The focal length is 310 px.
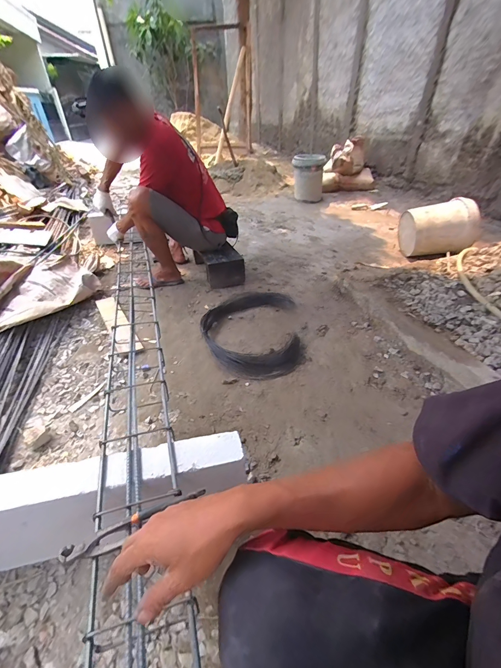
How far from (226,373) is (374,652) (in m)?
0.87

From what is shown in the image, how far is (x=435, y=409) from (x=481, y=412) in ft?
0.21

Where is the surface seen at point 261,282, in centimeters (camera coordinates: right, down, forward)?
(5.9, -28.2, 171.8)

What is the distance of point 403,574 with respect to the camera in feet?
1.08

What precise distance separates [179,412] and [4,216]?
2.29 metres

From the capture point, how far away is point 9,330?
1201 mm

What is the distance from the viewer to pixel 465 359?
0.97 m

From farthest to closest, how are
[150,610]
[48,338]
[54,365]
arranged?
[48,338]
[54,365]
[150,610]

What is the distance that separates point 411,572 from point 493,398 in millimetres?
226

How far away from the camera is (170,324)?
140.8 cm

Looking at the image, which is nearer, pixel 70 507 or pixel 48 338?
pixel 70 507

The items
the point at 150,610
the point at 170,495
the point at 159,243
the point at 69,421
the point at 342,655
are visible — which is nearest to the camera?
the point at 342,655

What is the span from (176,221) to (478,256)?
1461mm

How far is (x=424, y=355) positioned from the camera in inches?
43.15

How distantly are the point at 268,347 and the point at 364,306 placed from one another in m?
0.47

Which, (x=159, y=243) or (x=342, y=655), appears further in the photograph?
(x=159, y=243)

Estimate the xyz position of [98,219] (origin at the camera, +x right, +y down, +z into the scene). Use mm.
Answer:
(-1230, -929, 2524)

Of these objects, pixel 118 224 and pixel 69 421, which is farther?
pixel 118 224

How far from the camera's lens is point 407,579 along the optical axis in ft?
1.07

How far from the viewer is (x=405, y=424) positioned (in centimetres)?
90.1

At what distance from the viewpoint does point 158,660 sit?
1.705 feet

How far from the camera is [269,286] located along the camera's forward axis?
169.4 centimetres

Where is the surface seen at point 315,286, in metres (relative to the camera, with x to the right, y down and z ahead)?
(0.355, -0.262, 1.705)
